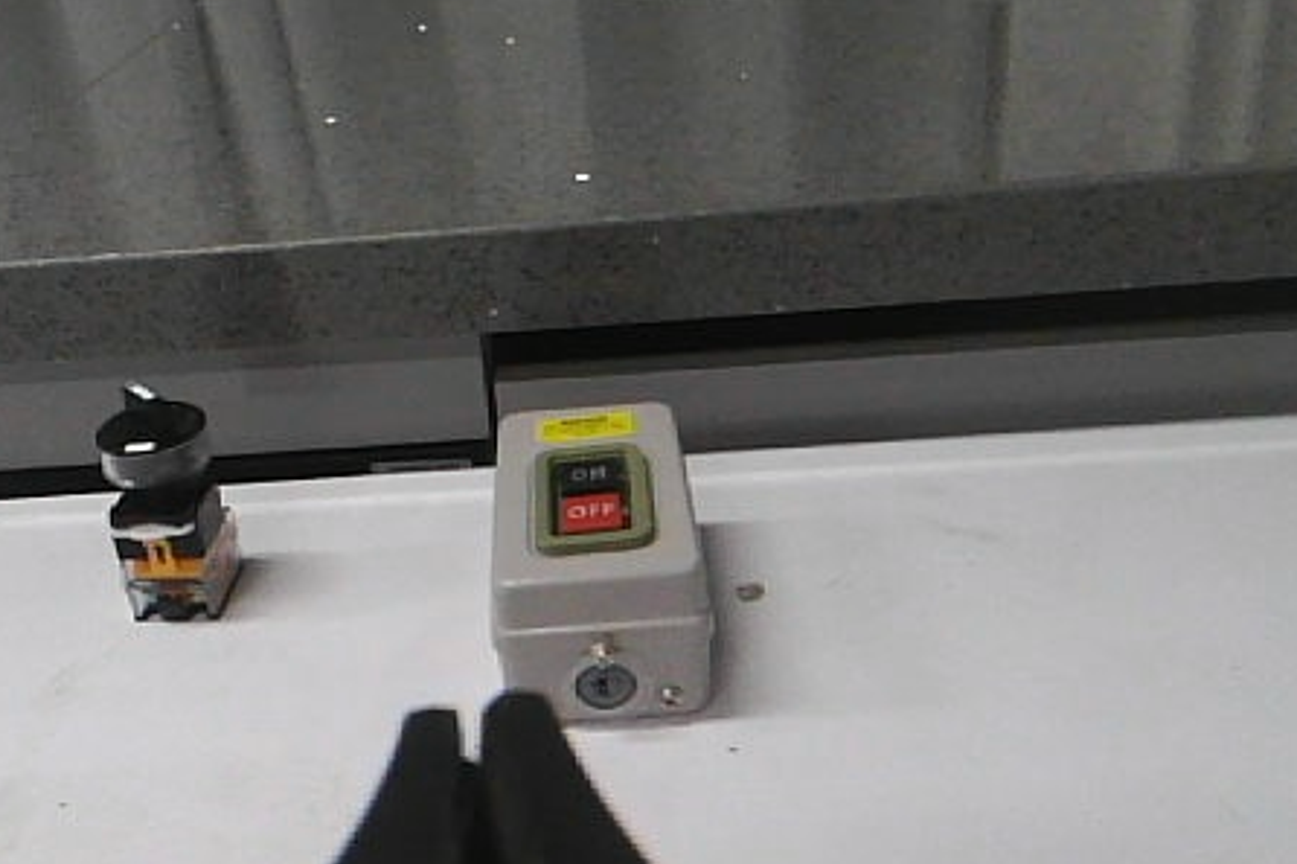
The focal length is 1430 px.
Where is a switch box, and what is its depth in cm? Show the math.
Position in the image: (600, 568)
Endpoints: (491, 571), (703, 557)
Size in the image = √((703 - 491)² + (571 - 557)²) = 212 px
True size ≈ 5.6 cm
Distance = focal length · true size / size in the image = 1430 · 5.6 / 212 = 37.8 cm
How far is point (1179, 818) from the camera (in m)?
0.34
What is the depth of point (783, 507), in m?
0.49
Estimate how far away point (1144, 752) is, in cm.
36.5
